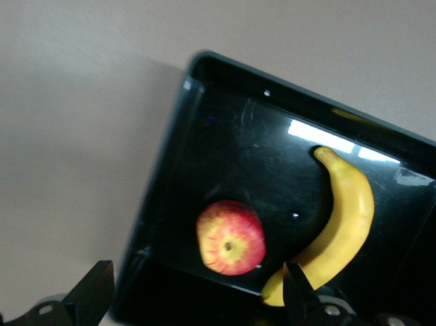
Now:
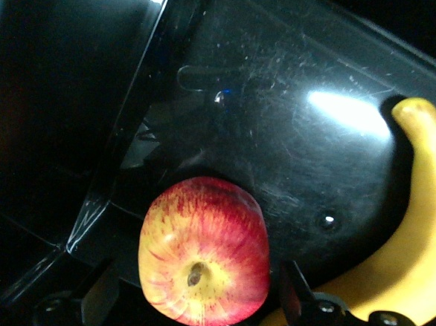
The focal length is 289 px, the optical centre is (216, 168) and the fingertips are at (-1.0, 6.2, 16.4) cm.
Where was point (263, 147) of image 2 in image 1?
[252, 180]
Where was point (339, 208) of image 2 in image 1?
[298, 208]
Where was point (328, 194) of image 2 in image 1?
[291, 201]
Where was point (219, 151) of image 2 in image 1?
[228, 185]
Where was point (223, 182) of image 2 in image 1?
[234, 201]
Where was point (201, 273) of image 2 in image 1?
[231, 245]
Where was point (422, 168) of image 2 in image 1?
[334, 180]
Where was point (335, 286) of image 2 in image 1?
[303, 253]
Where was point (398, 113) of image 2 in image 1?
[316, 155]
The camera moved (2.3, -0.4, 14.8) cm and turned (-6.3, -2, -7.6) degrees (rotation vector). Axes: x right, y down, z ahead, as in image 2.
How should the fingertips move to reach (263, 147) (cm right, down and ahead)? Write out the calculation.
Match in image 1: (252, 180)
Lens distortion: small
With the camera's turn undone = (252, 180) rotated by (6.3, 2, 7.6) degrees = (262, 154)
Shift in y = 154 - 147 = 7 px, too small to triangulate
Depth by eye ~ 17.5 cm
Right of the camera = (x - centre x) * depth / focal length = (263 - 216) * 17.5 / 289 = 2.8 cm
Down from the camera = (y - centre y) * depth / focal length = (147 - 168) * 17.5 / 289 = -1.3 cm
Offset = (right, down, depth) - fingertips = (2.8, -1.3, 17.5) - (-1.0, 6.2, 16.4) = (3.8, -7.5, 1.1) cm
Between the fingers? no
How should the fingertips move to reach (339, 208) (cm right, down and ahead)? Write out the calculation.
Match in image 1: (298, 208)
Lens distortion: small
With the camera's turn undone = (298, 208) rotated by (6.3, 2, 7.6) degrees = (304, 187)
Shift in x = 304 - 339 = -35 px
Pixels from centre = 304 - 216 = 88 px
Depth = (focal length * move right - pixels from centre * move ahead) / shift = (289 * 2.3 - 88 * 14.8) / (-35) = (664.7 - 1302.4) / (-35) = -637.7 / (-35) = 18.2 cm
Right of the camera = (x - centre x) * depth / focal length = (339 - 216) * 18.2 / 289 = 7.7 cm
Down from the camera = (y - centre y) * depth / focal length = (208 - 168) * 18.2 / 289 = 2.5 cm
Offset = (right, down, depth) - fingertips = (7.7, 2.5, 18.2) - (-1.0, 6.2, 16.4) = (8.7, -3.7, 1.8) cm
Between the fingers? no
